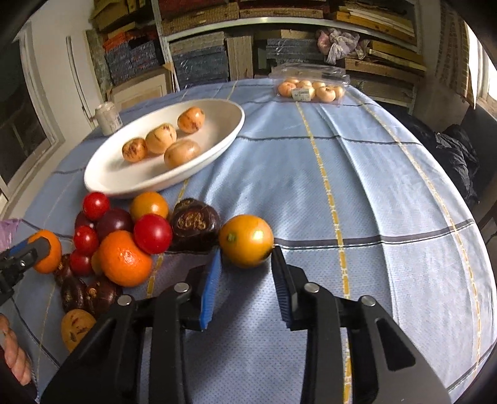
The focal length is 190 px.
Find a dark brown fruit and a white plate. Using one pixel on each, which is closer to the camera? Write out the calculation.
Dark brown fruit: pixel (195, 222), depth: about 14.7 cm
White plate: pixel (109, 174), depth: about 23.5 cm
Comparison: 14.7 < 23.5
Closer to the camera: dark brown fruit
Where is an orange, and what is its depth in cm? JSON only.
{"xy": [125, 264], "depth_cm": 11.1}
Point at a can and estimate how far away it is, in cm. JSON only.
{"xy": [107, 117], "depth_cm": 36.4}
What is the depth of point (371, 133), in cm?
24.5
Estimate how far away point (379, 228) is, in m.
0.140
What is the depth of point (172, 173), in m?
0.165
